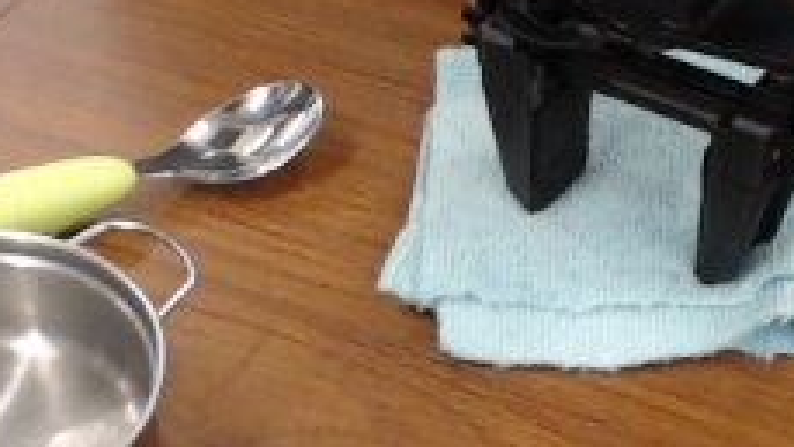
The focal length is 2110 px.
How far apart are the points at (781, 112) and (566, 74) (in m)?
0.06
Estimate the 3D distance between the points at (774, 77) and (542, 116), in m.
0.06
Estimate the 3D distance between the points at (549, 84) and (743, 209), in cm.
5.9
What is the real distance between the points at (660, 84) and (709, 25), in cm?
2.3
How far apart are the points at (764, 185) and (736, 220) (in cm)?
1.4
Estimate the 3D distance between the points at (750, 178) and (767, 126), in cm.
1.5
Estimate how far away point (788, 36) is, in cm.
47.5
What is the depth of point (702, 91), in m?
0.49
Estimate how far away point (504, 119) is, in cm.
51.6
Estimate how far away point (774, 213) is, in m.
0.52
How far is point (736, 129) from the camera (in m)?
0.48
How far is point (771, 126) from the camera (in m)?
0.48
